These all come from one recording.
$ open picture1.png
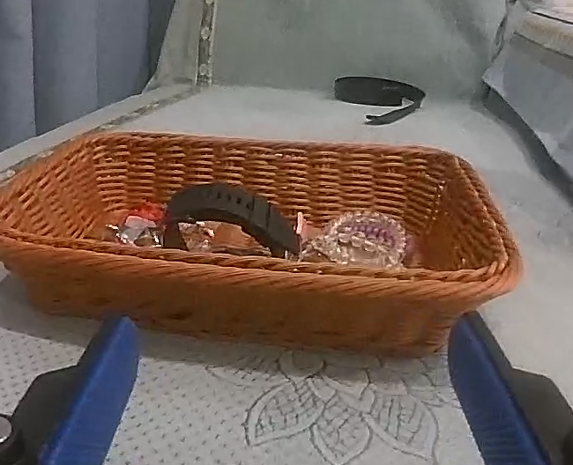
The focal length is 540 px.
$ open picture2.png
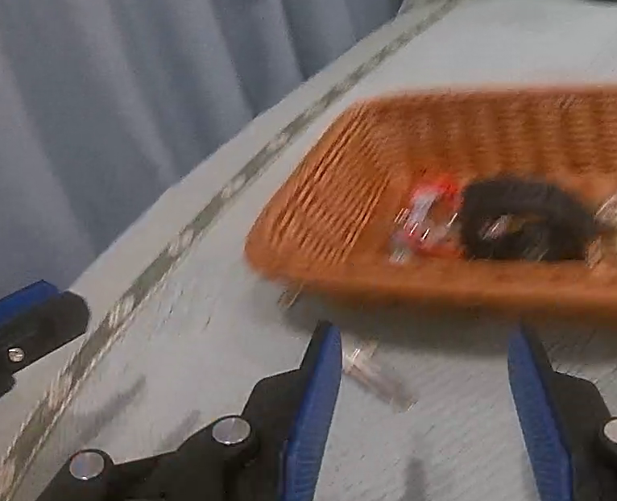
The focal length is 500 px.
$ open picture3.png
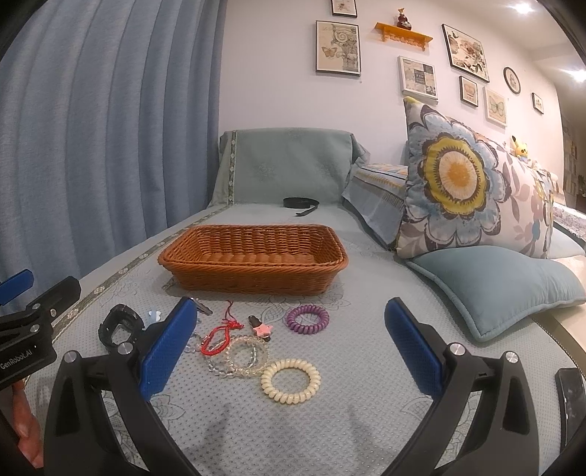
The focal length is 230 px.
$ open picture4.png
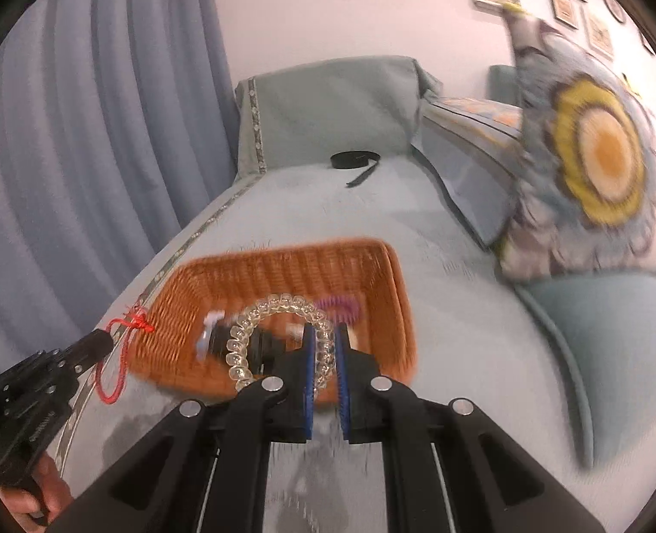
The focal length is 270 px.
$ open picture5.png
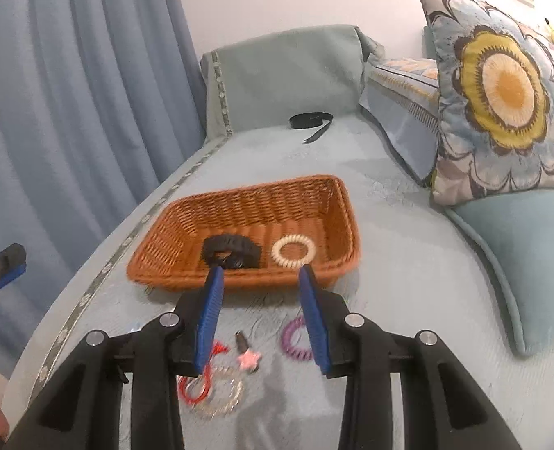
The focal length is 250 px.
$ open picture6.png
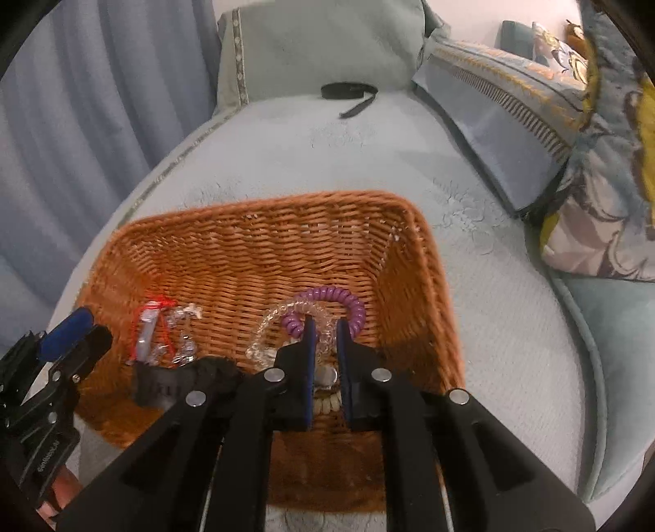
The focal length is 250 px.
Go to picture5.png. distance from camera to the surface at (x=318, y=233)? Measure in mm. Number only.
353
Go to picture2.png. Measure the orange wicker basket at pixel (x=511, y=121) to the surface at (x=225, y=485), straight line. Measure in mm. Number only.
312
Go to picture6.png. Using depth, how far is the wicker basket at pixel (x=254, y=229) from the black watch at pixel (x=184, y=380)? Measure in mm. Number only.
125
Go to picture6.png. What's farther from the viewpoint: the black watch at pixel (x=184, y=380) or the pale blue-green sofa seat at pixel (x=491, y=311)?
pale blue-green sofa seat
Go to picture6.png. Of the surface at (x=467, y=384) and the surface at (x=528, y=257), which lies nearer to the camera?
surface at (x=467, y=384)
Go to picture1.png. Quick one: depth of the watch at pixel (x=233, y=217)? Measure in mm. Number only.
257
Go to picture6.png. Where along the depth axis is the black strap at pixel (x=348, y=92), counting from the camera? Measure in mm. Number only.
644
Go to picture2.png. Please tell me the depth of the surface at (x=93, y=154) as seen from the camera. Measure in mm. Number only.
577
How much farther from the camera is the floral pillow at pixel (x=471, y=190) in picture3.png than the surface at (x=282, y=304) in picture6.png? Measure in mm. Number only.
194
